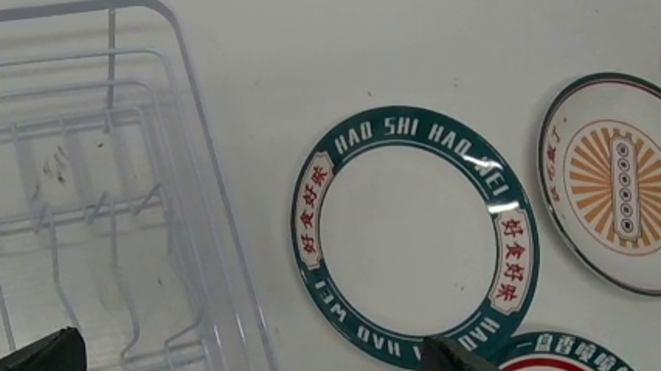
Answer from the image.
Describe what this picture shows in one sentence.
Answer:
Decorated round plates with lettering and Chinese characters lie on a white surface to the right of a clear plastic rack, with dark gripper tips at the bottom edge.
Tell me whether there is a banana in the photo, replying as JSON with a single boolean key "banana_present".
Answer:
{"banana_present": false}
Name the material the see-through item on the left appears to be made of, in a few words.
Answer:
Clear plastic
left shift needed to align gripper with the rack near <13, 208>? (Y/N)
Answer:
Y
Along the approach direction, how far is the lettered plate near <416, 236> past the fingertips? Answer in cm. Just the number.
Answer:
23.6
